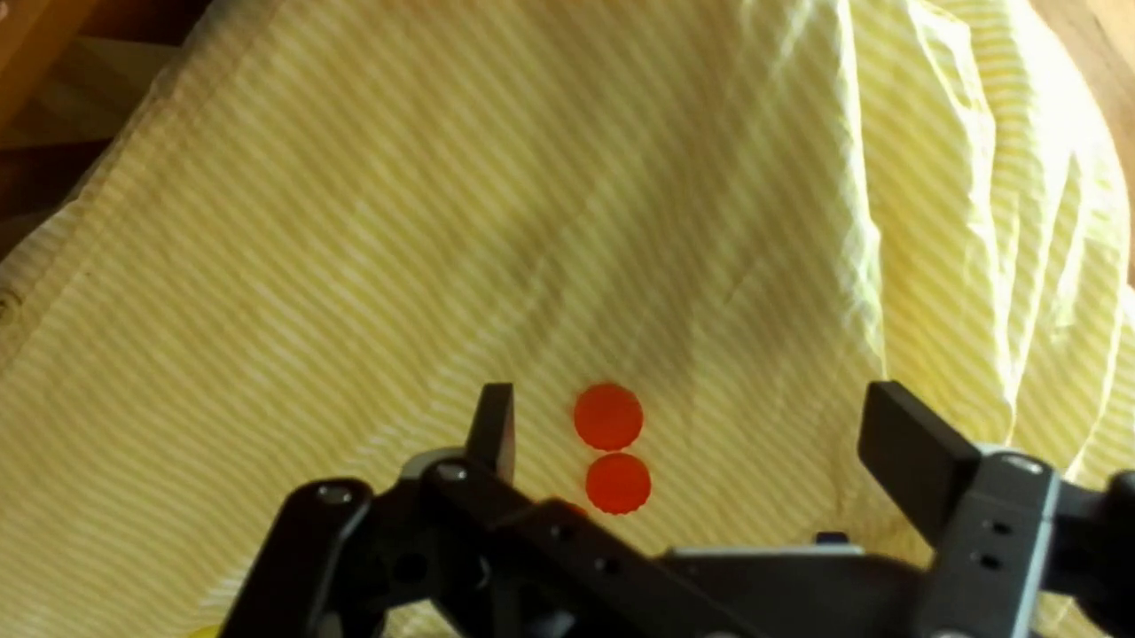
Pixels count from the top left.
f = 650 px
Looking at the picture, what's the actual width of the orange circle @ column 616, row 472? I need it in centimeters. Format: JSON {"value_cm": 3.1}
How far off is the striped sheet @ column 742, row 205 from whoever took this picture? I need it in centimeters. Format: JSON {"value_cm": 25.1}
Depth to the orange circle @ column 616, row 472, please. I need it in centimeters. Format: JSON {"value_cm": 31.8}
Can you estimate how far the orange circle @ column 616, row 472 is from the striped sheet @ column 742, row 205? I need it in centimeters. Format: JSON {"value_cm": 14.3}
